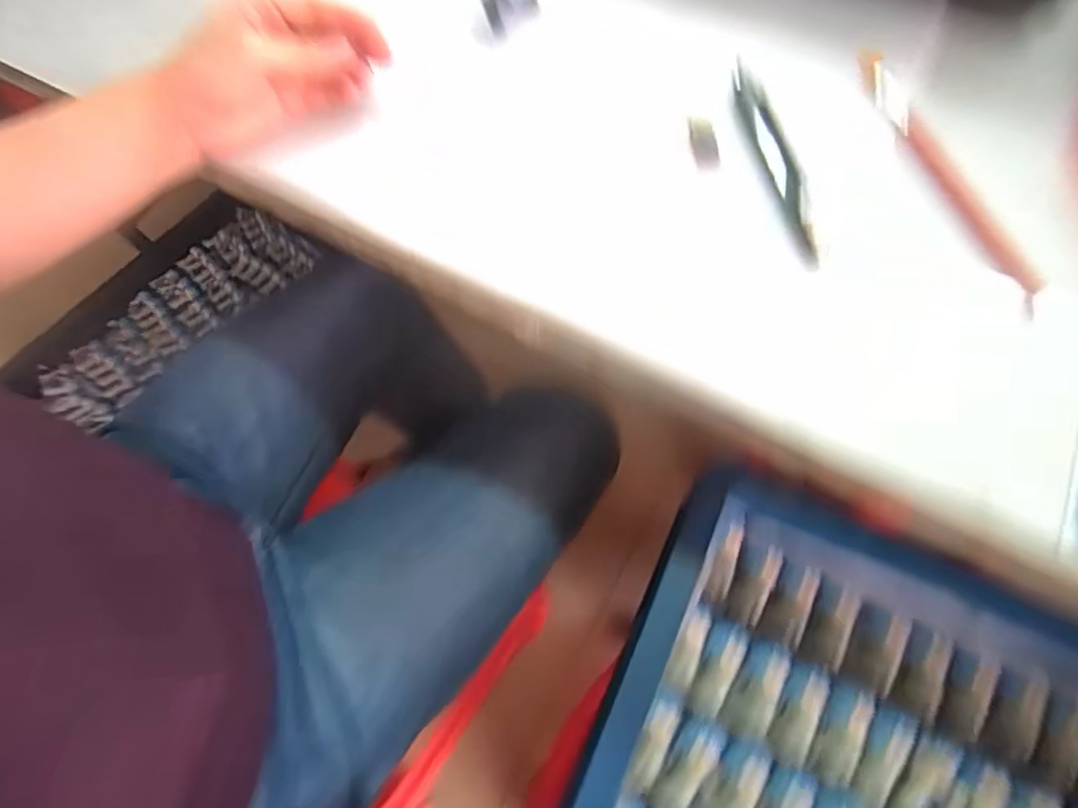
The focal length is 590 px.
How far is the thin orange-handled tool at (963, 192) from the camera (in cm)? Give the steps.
Edge pixels: (858, 55), (1036, 299)
True span across the line of sight ~ 16.4 cm
Span in pixels = sqrt((1036 - 858)**2 + (299 - 55)**2) = 302 px
Depth = focal length * true span / span in pixels = 590 * 16.4 / 302 = 32.0 cm
